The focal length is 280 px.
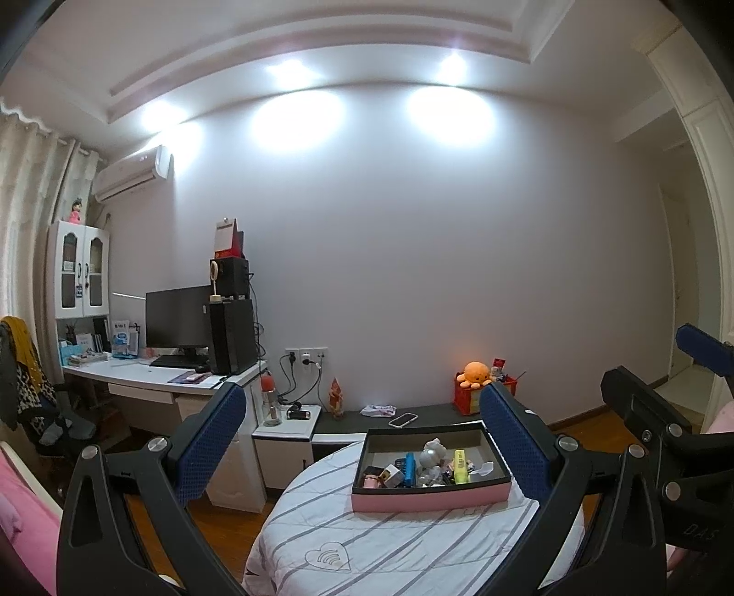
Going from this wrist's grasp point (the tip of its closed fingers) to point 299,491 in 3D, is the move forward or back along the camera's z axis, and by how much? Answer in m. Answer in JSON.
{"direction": "forward", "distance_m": 0.321}

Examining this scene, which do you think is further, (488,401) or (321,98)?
(321,98)

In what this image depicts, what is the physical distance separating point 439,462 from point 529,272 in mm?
1442

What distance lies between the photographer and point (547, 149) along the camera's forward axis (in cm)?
147.8

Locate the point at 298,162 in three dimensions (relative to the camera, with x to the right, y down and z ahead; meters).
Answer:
(-0.363, -0.833, 1.533)

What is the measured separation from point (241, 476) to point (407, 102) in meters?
2.326

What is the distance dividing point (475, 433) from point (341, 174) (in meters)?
1.466

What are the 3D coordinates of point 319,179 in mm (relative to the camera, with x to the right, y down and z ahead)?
(-228, -707, 1532)

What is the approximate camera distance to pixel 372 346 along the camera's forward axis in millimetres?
1548

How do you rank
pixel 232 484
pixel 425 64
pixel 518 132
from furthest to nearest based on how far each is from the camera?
1. pixel 518 132
2. pixel 425 64
3. pixel 232 484

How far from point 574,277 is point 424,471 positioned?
68.83 inches

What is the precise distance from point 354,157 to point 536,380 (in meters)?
1.805

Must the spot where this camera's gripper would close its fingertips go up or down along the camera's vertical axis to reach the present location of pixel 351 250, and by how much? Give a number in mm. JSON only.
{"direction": "up", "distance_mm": 314}

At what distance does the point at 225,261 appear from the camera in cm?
128.5

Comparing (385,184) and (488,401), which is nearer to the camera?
(488,401)

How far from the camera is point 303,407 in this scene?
59.49 inches

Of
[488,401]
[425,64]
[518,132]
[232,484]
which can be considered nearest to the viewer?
[488,401]

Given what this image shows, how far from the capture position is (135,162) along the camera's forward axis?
1408mm

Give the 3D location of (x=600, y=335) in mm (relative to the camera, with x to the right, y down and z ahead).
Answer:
(1771, 250, 1503)

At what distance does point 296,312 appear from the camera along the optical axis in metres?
1.556

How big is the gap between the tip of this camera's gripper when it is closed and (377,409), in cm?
148.1

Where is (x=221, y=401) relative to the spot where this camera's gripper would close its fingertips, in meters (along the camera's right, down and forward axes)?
(-0.051, 0.003, -0.039)

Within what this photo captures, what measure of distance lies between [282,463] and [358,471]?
957mm

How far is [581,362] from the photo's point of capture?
151.2cm

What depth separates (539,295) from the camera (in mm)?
1516

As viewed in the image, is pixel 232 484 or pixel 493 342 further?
pixel 493 342

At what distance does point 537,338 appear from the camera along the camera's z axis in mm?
1522
